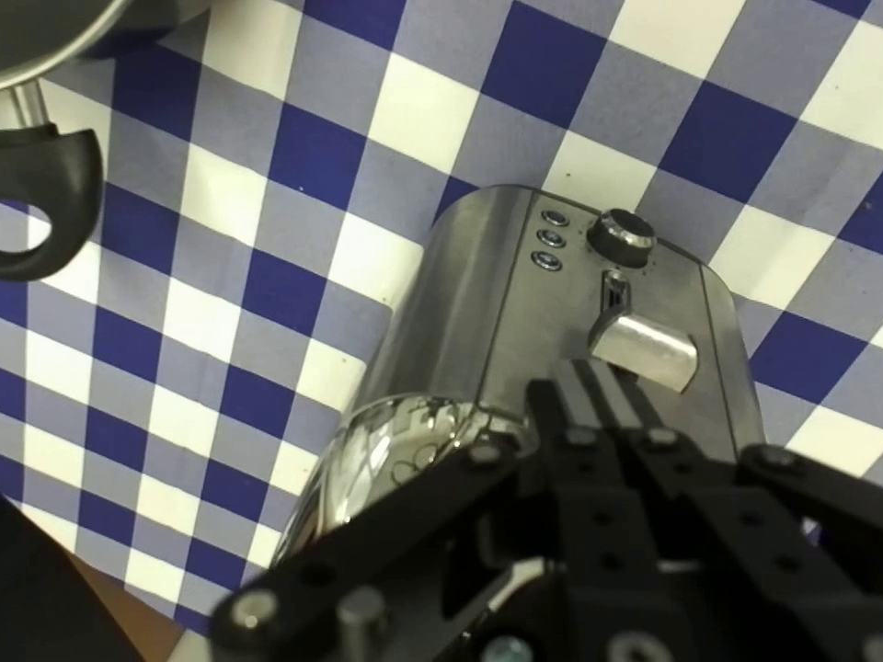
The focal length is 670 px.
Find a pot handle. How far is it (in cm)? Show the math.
Location: (33, 166)
Edge pixels: (3, 131), (14, 279)
Size in the image = √((14 − 3)² + (279 − 131)²) = 148 px
True size ≈ 5.4 cm
Depth = focal length × true size / size in the image = 670 × 5.4 / 148 = 24.4 cm
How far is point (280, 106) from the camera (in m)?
0.322
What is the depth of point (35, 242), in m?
0.387
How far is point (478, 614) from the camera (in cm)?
11.6
